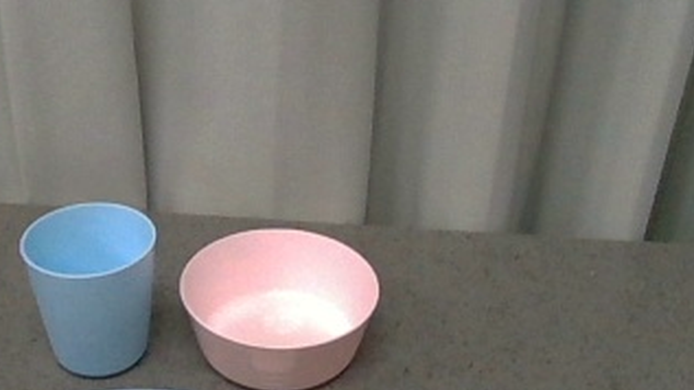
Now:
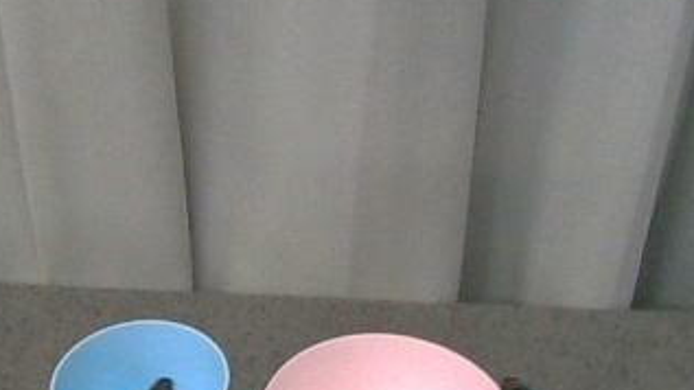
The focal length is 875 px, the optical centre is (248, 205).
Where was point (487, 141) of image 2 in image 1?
[385, 91]
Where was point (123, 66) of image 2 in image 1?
[91, 19]
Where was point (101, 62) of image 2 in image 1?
[74, 15]
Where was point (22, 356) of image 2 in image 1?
[5, 252]
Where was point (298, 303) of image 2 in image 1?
[232, 222]
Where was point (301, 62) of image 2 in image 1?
[231, 19]
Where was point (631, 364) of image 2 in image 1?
[493, 270]
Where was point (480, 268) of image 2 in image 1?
[383, 200]
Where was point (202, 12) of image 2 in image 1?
out of view
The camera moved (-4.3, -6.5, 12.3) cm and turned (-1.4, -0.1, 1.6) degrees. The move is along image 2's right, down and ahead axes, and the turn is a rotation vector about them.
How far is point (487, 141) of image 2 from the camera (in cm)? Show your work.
Match in image 1: (385, 91)
Lens distortion: small
With the camera's turn undone = (385, 91) rotated by (1.4, 0.1, -1.6) degrees = (384, 65)
Parallax in x = 384 - 487 = -103 px
Pixels from centre = 384 - 248 = 136 px
Depth = (focal length * move right - pixels from centre * move ahead) / parallax = (875 * (-4.3) - 136 * 12.3) / (-103) = (-3762.5 - 1672.8) / (-103) = -5435.3 / (-103) = 52.8 cm
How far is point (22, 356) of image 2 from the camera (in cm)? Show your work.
Match in image 1: (5, 252)
Lens distortion: small
With the camera's turn undone = (5, 252) rotated by (1.4, 0.1, -1.6) degrees = (8, 237)
Parallax in y = 237 - 356 = -119 px
Pixels from centre = 237 - 205 = 32 px
Depth = (focal length * move down - pixels from centre * move ahead) / parallax = (875 * (-6.5) - 32 * 12.3) / (-119) = (-5687.5 - 393.6) / (-119) = -6081.1 / (-119) = 51.1 cm
